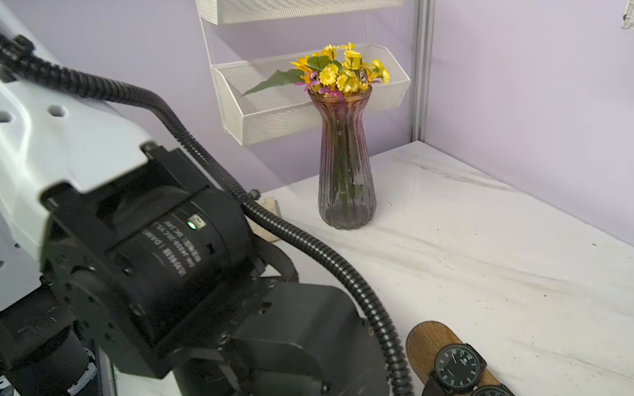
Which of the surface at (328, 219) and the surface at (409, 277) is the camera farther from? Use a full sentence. Between the surface at (409, 277) and the surface at (328, 219), the one that lies farther from the camera is the surface at (328, 219).
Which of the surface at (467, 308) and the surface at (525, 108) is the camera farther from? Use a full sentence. Between the surface at (525, 108) and the surface at (467, 308), the one that lies farther from the camera is the surface at (525, 108).
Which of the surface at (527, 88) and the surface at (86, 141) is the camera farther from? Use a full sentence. Between the surface at (86, 141) and the surface at (527, 88), the one that lies farther from the camera is the surface at (527, 88).
